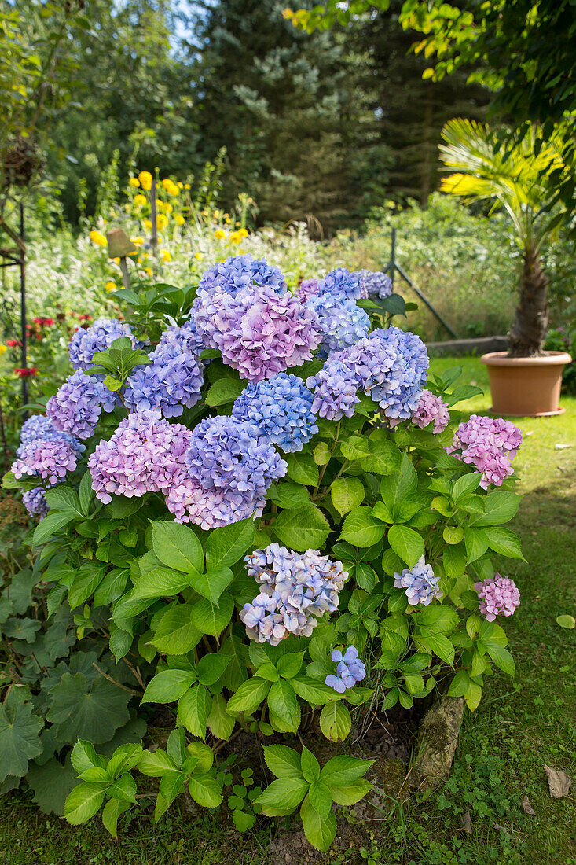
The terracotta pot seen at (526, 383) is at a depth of 3613 millimetres.
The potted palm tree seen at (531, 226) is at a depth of 3543 millimetres.
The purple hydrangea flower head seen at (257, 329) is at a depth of 1357 millimetres.
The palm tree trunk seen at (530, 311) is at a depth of 3658 millimetres.
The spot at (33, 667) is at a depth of 1630 millimetres.
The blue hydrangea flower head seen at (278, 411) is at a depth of 1294 millimetres.
